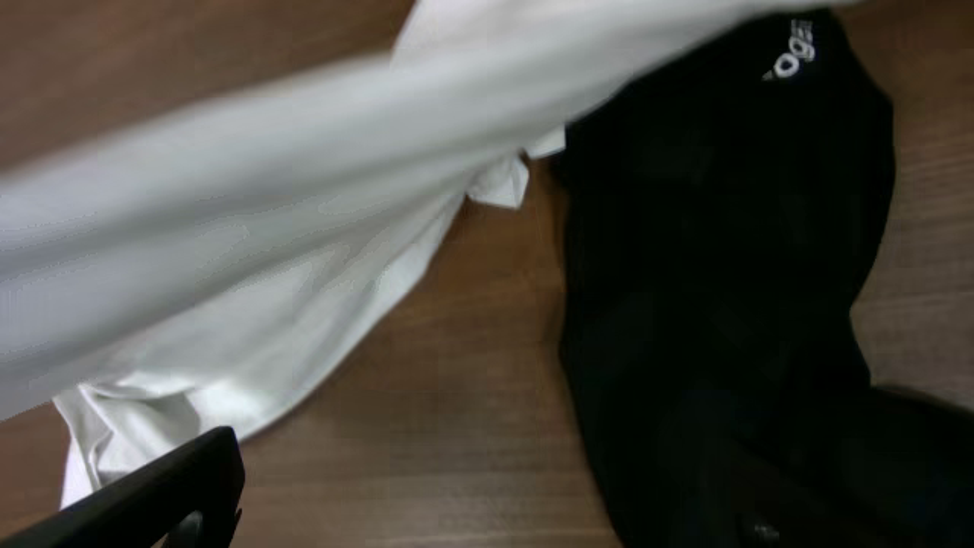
1. In which lateral direction, left or right, does the black garment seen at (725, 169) sit relative to the gripper? Tell me briefly.
Right for the black garment.
2. How far forward, along the gripper's axis, is the black garment from the tips of the jaws? Use cm. Tell me briefly.
About 13.3 cm, forward only.
3. Along the gripper frame's vertical axis, how far is the black garment from where the gripper points? Use cm. Tell me briefly.
2.5 cm up in the tool frame.
